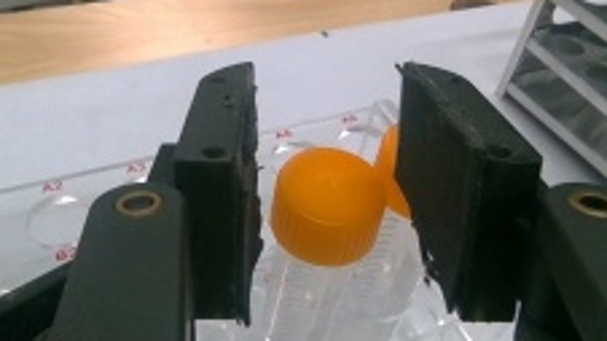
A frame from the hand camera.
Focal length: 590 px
- true width of the orange cap: 1.9 cm
- measured depth of the orange cap: 10.4 cm
